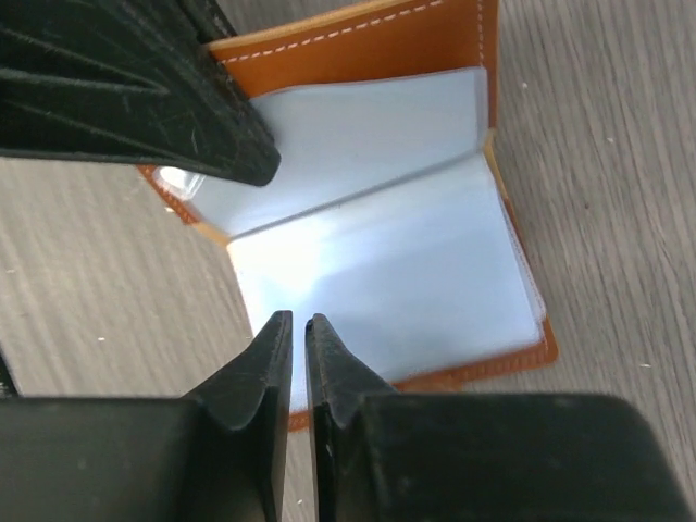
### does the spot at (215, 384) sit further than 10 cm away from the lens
No.

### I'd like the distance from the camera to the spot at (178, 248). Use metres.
0.189

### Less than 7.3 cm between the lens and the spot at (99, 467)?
Yes.

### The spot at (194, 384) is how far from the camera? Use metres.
0.202

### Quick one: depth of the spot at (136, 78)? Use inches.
4.0

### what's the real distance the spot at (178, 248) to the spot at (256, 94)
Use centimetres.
9.6

